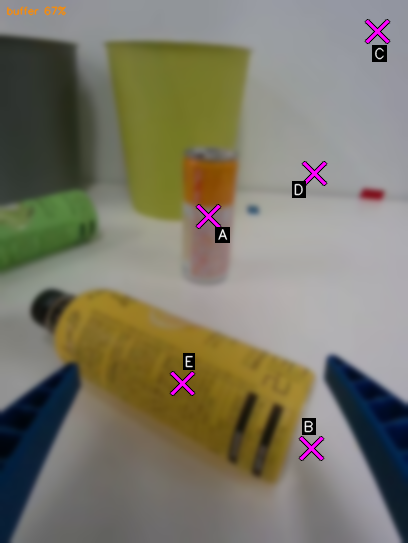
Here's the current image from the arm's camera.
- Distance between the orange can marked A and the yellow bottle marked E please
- 18.0 cm.
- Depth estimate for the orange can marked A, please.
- 31.8 cm.
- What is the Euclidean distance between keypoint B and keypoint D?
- 54.8 cm.
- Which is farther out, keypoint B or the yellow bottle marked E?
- Keypoint B.
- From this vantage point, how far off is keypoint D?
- 64.0 cm.
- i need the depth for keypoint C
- 51.8 cm.
